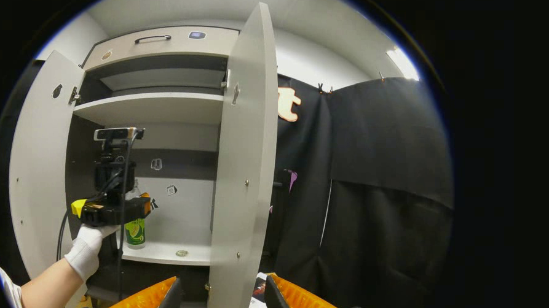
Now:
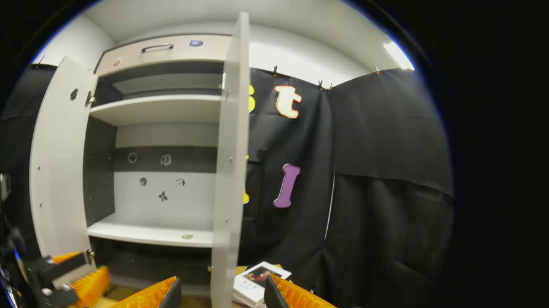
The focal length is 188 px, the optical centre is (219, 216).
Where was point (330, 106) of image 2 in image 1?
[329, 110]
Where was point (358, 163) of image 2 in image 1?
[357, 170]
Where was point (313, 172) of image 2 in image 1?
[310, 178]
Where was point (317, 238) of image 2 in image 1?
[311, 245]
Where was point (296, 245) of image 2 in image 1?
[291, 252]
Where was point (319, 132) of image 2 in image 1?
[317, 137]
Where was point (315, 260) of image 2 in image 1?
[310, 267]
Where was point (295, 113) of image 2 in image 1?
[294, 117]
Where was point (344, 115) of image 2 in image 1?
[344, 120]
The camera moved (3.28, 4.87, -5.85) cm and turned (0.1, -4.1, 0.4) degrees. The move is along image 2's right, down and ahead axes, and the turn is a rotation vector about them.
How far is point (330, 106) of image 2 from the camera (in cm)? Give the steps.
Same point in image 1: (329, 110)
Lens distortion: too large to triangulate
Depth: about 91.6 cm
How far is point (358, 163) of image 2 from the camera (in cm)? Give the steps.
Same point in image 1: (357, 170)
Lens distortion: too large to triangulate
Depth: about 81.5 cm
